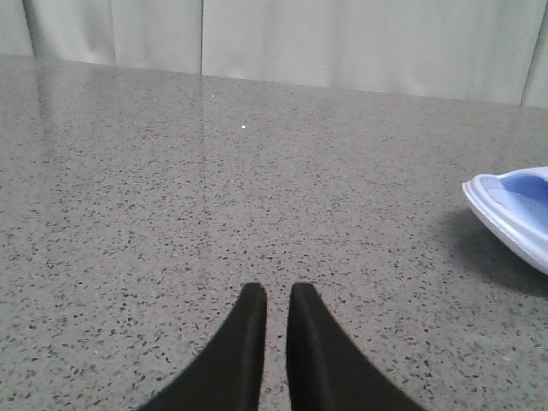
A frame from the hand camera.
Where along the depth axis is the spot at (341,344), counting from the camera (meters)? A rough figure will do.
approx. 0.08 m
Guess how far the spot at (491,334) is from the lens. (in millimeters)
approx. 217 mm
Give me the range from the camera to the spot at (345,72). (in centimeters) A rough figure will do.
approx. 60 cm
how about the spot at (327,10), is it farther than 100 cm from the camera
nope
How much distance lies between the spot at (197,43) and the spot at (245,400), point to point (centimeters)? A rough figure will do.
approx. 59 cm
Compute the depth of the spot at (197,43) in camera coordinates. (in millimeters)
approx. 590 mm
